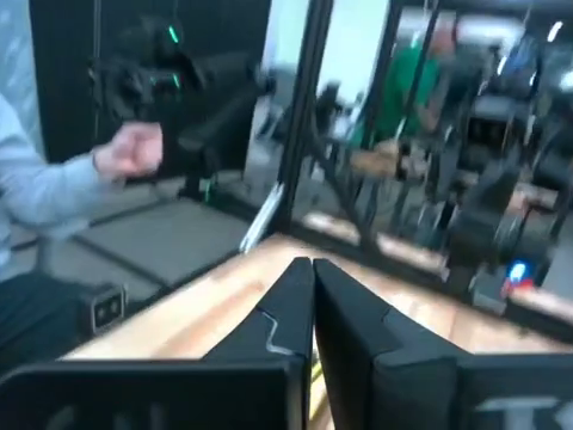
From the lens, the spot at pixel (x=470, y=142) is about 17.6 inches away.
The spot at pixel (x=201, y=299) sits 22.6 inches from the camera.
Of the spot at pixel (x=393, y=341) and the spot at pixel (x=59, y=255), the one nearer the lens is the spot at pixel (x=393, y=341).
The distance from the camera to the spot at pixel (x=338, y=35) is 126.8 inches.
The camera is separated from the spot at pixel (x=106, y=20) by 100.1 inches.
The scene depth at the spot at pixel (x=12, y=195) is 32.2 inches.
